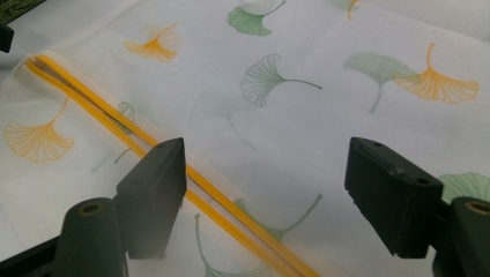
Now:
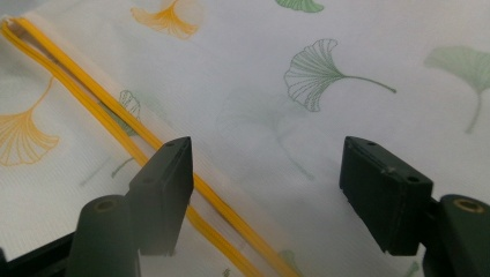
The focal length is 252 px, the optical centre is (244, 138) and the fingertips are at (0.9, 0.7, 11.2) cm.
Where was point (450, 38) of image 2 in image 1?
[362, 47]
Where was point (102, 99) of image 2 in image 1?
[105, 110]
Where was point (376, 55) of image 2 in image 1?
[308, 64]
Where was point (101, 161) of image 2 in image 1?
[106, 153]
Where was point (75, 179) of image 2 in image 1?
[88, 168]
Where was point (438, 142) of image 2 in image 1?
[349, 121]
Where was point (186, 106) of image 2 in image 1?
[168, 110]
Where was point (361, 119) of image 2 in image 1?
[295, 109]
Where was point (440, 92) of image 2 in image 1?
[354, 86]
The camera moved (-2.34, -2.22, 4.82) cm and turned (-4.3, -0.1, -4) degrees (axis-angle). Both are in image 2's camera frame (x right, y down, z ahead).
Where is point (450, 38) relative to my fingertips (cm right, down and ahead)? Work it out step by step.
Match in image 1: (362, 47)
Lens distortion: small
Corrected for the turn = (362, 47) rotated by (4.3, 0.1, 4) degrees = (373, 34)
Disparity in x = 373 - 450 = -77 px
Pixels from centre = 373 - 244 = 129 px
Depth = (focal length * move right - pixels from centre * move ahead) / disparity = (252 * (-2.34) - 129 * 4.82) / (-77) = (-589.68 - 621.78) / (-77) = -1211.46 / (-77) = 15.7 cm
Right of the camera = (x - centre x) * depth / focal length = (450 - 244) * 15.7 / 252 = 12.8 cm
Down from the camera = (y - centre y) * depth / focal length = (38 - 138) * 15.7 / 252 = -6.2 cm
Offset = (right, down, depth) - fingertips = (12.8, -6.2, 15.7) - (0.9, 0.7, 11.2) = (11.9, -6.9, 4.5) cm
Between the fingers? no
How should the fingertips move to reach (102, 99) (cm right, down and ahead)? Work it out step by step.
Match in image 1: (105, 110)
Lens distortion: small
Corrected for the turn = (105, 110) rotated by (4.3, 0.1, 4) degrees = (107, 81)
Disparity in y = 81 - 99 = -18 px
Pixels from centre = 81 - 138 = -57 px
Depth = (focal length * move down - pixels from centre * move ahead) / disparity = (252 * (-2.22) - (-57) * 4.82) / (-18) = (-559.44 - (-274.74)) / (-18) = -284.7 / (-18) = 15.8 cm
Right of the camera = (x - centre x) * depth / focal length = (102 - 244) * 15.8 / 252 = -8.9 cm
Down from the camera = (y - centre y) * depth / focal length = (99 - 138) * 15.8 / 252 = -2.4 cm
Offset = (right, down, depth) - fingertips = (-8.9, -2.4, 15.8) - (0.9, 0.7, 11.2) = (-9.8, -3.1, 4.6) cm
Between the fingers? no
